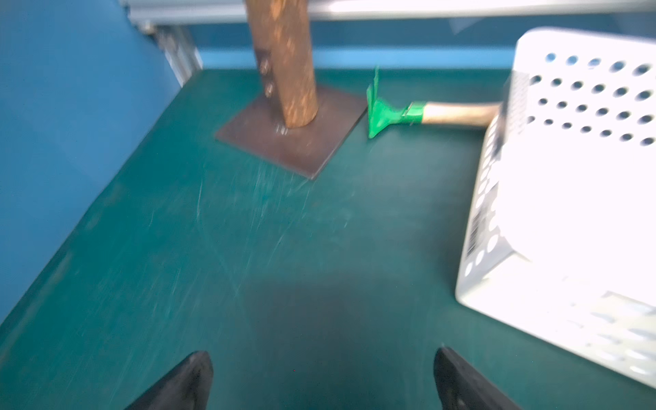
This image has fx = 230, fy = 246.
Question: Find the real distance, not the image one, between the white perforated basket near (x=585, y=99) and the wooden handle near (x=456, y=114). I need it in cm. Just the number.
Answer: 9.3

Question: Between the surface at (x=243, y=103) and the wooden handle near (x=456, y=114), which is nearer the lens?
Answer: wooden handle near (x=456, y=114)

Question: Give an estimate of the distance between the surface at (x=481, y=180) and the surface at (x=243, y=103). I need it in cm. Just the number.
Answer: 29.0

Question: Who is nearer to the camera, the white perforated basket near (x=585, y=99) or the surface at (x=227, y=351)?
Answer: surface at (x=227, y=351)

